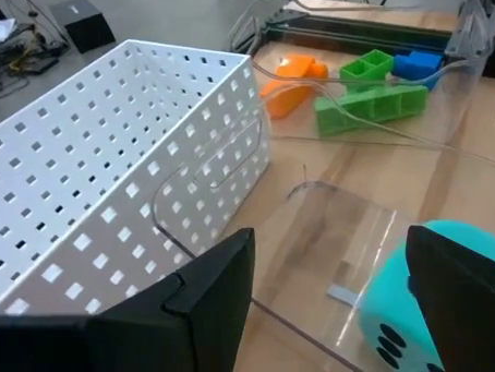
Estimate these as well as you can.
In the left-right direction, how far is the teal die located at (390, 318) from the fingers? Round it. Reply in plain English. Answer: The lateral shift required before the jaws line up with the teal die located at (390, 318) is 0.04 metres to the right.
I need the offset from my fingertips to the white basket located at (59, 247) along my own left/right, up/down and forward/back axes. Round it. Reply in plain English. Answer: I can touch the white basket located at (59, 247) with my fingertips by moving 0.14 metres to the left, 0.04 metres down and 0.06 metres forward.
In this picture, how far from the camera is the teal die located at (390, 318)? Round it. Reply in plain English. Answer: As far as I can tell, the teal die located at (390, 318) is 0.18 metres from the camera.
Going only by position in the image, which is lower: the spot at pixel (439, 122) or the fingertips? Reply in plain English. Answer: The fingertips are lower in the image.
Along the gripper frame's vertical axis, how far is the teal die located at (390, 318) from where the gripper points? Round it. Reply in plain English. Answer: In the eye-in-hand camera, the up/down gap between the gripper's aim and the teal die located at (390, 318) is 0.08 metres down.
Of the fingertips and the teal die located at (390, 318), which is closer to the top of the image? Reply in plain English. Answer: The fingertips are closer to the top edge than the teal die located at (390, 318).
